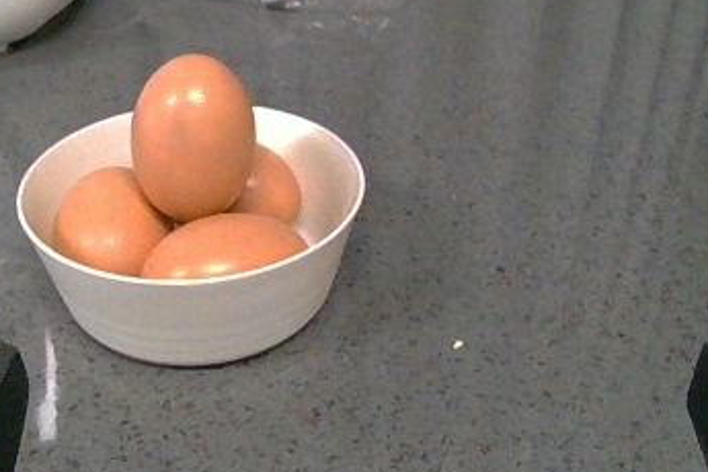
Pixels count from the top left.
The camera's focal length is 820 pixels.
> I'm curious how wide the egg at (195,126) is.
4 centimetres
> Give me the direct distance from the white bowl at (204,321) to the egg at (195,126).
6 centimetres
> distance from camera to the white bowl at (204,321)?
25 centimetres
